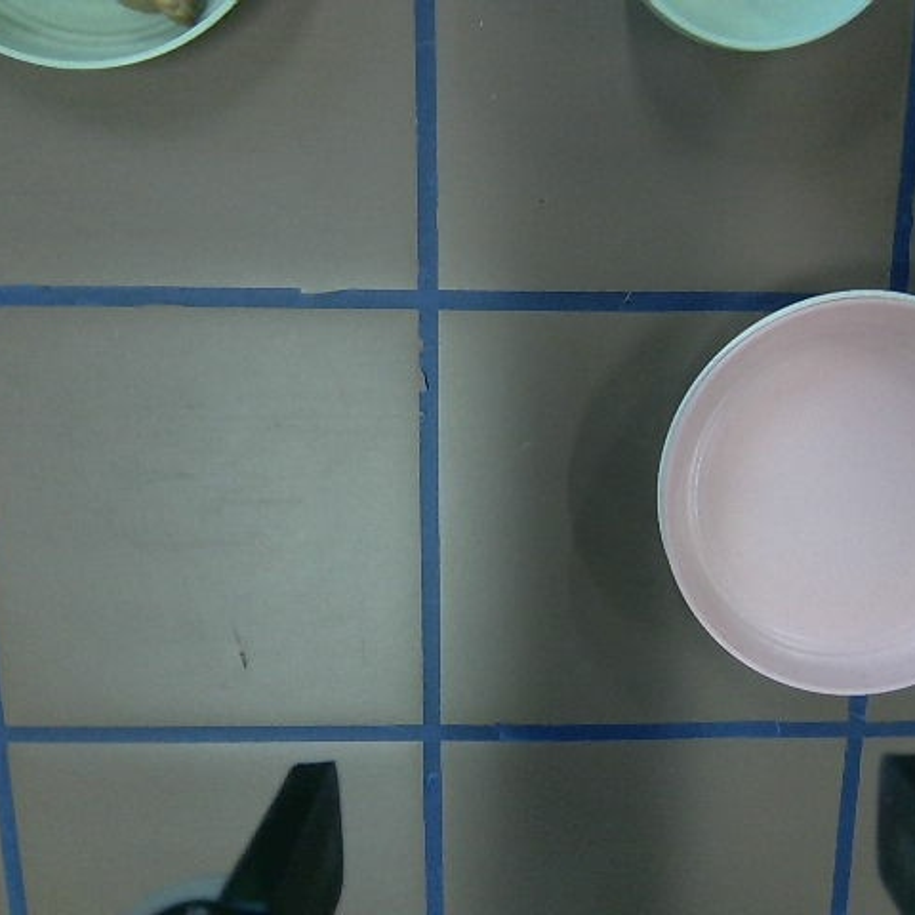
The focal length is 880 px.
Where does the pink plate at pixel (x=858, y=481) sit laterally compared with the fingertips?
(A) right by 15.7 centimeters
(B) left by 15.7 centimeters
A
Per the end effector's camera, does it need to go up or down to point at the pink plate?
(A) up
(B) down
A
How much farther forward along the tool axis is the pink plate than the fingertips?
(A) 16.6 centimeters
(B) 31.5 centimeters
(C) 8.8 centimeters
(D) 4.6 centimeters
B
